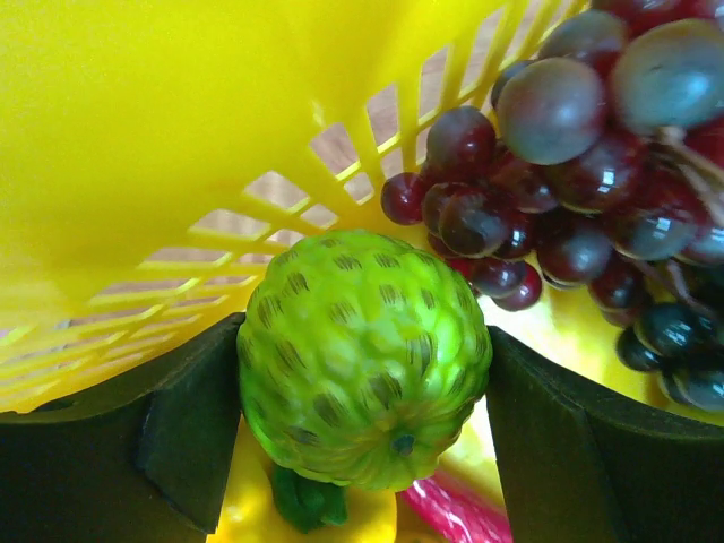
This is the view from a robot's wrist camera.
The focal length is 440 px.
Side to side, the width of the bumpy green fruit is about 6 cm.
